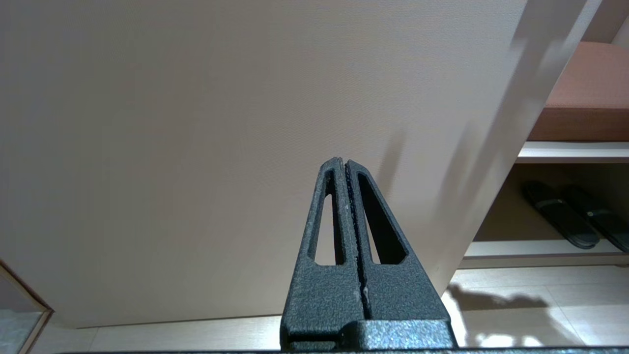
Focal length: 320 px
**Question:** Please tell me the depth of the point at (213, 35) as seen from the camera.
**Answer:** 38.9 centimeters or so.

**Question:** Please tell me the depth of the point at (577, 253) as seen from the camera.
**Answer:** 96.3 centimeters or so.

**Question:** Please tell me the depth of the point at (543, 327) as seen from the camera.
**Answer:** 85.1 centimeters or so.

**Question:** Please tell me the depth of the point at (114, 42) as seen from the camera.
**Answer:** 38.5 centimeters or so.

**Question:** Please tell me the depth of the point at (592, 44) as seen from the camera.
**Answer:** 98.5 centimeters or so.

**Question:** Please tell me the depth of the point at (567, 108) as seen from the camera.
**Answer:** 67.8 centimeters or so.

